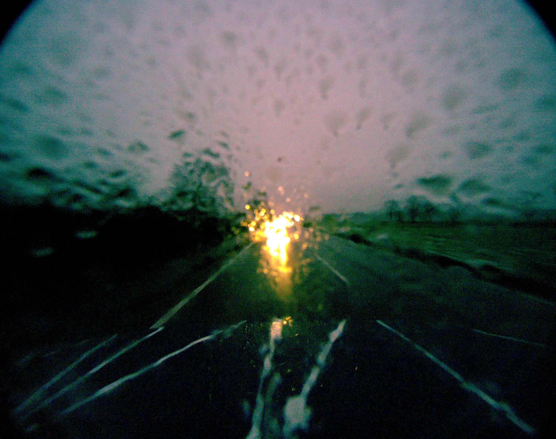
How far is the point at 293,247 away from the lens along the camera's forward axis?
455 inches

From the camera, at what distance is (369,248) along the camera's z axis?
11752mm

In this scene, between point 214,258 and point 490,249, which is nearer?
point 214,258

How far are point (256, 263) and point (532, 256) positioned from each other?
18.4m

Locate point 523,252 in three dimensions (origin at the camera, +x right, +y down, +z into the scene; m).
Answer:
(18.23, 2.27, 14.56)

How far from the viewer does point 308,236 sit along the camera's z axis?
1800 centimetres

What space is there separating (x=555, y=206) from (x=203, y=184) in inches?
955

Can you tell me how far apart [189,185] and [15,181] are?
723 inches

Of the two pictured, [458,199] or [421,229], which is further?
[421,229]

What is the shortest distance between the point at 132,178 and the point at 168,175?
16.1m

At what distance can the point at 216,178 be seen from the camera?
2373 cm

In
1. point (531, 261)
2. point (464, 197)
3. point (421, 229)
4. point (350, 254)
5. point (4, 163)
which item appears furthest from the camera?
point (421, 229)

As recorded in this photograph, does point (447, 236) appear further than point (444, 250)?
Yes

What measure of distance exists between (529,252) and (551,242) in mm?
10712

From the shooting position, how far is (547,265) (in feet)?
34.6

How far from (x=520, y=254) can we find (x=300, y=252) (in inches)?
639

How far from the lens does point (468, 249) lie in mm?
15855

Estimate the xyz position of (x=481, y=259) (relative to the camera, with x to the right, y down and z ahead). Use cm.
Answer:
(1246, 229, 1201)

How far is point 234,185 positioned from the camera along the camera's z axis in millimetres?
24952

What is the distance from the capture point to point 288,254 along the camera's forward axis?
9327 mm

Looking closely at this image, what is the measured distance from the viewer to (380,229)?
45157mm

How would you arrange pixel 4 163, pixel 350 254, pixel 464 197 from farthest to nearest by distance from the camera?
pixel 4 163
pixel 350 254
pixel 464 197

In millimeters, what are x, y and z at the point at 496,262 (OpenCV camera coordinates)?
(12421, 2310, 11151)
